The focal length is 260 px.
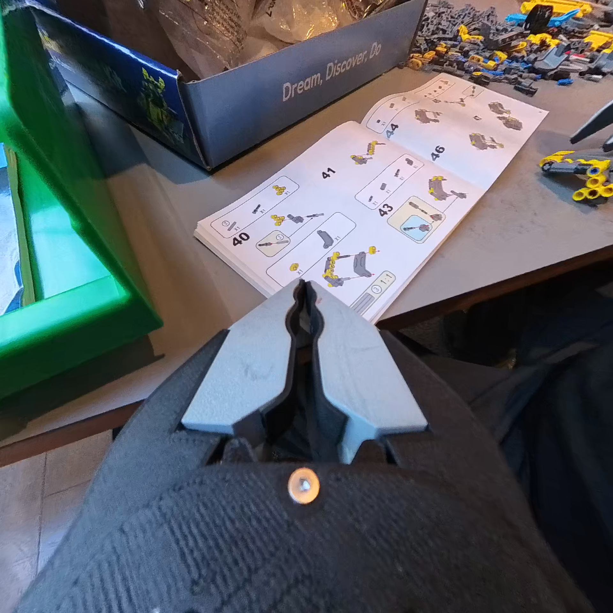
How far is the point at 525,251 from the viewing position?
0.180 meters

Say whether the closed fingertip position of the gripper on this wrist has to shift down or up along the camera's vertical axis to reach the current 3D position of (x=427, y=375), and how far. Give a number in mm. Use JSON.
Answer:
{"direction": "down", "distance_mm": 36}

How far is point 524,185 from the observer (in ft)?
0.707

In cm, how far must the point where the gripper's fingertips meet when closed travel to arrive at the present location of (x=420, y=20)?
35.9

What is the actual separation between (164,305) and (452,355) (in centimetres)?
88.3

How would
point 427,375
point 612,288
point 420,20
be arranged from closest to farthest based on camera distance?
1. point 427,375
2. point 420,20
3. point 612,288

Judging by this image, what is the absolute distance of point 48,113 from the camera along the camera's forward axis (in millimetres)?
92

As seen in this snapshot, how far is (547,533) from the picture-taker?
163 millimetres

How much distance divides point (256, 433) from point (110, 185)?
0.218 m

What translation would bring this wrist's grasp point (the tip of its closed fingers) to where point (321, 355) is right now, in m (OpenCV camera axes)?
(0.005, 0.031, -0.068)

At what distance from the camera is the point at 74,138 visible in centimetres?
13.6

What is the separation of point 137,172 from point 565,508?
371 millimetres

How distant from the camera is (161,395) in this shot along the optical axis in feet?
0.235

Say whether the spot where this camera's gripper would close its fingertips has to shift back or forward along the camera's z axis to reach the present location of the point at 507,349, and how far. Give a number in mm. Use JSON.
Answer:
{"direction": "forward", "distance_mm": 434}

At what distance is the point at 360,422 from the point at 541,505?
8.13 inches

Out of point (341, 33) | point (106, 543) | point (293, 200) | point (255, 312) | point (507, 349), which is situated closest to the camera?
point (106, 543)

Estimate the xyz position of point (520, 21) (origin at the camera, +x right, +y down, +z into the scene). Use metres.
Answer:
(0.332, -0.441, 0.398)

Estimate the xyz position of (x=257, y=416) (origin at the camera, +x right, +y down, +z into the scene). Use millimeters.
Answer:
(-13, 29, 67)

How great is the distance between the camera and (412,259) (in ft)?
0.548

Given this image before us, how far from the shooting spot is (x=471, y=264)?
0.566 ft

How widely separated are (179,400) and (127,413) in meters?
0.086

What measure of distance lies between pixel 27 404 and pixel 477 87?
1.548 feet

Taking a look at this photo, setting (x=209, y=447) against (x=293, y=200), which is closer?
(x=209, y=447)

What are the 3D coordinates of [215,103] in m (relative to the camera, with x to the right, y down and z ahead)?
(-0.059, -0.132, 0.168)

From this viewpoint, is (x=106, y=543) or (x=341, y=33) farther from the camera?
(x=341, y=33)

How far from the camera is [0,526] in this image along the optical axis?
605 mm

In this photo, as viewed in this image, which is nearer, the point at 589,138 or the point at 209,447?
the point at 209,447
